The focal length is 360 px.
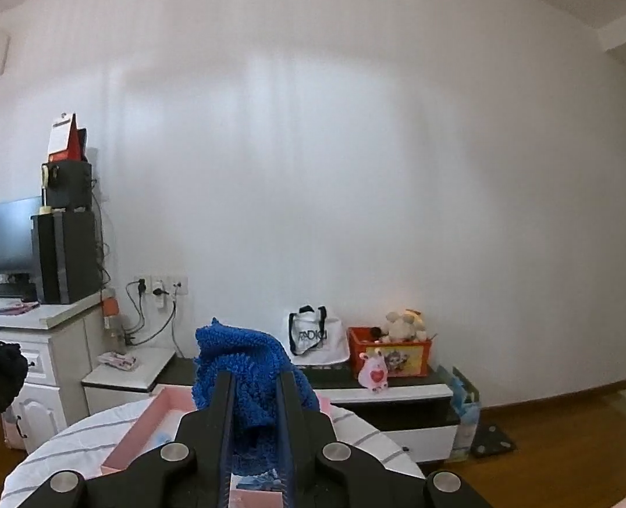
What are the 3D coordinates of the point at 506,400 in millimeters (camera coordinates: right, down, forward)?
(1172, 801, 1762)

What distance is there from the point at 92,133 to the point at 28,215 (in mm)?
507

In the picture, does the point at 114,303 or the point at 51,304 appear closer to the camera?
the point at 51,304

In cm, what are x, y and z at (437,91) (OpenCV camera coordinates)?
(64.0, -80.6, 158.0)

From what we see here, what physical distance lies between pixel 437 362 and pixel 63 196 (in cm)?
189.3

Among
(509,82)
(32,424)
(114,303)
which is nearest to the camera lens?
(32,424)

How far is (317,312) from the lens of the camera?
57.85 inches

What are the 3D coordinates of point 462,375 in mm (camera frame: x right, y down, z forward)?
(766, 575, 1608)

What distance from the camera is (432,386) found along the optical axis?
1387 millimetres

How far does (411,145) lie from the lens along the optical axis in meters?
1.587

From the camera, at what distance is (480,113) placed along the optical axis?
5.278 ft

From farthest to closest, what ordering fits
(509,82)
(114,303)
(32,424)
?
1. (509,82)
2. (114,303)
3. (32,424)

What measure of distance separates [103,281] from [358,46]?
1.668 m

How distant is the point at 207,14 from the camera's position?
1.453 meters

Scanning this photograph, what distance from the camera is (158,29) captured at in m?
1.436

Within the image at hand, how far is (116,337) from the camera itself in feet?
4.671

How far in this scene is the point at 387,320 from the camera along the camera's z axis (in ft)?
5.370

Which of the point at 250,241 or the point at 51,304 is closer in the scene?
the point at 51,304

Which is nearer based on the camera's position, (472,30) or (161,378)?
(161,378)

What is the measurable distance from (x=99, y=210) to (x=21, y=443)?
1193 mm

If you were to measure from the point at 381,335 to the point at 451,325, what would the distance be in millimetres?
399

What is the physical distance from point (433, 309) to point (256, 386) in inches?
65.75

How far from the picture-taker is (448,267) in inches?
64.86
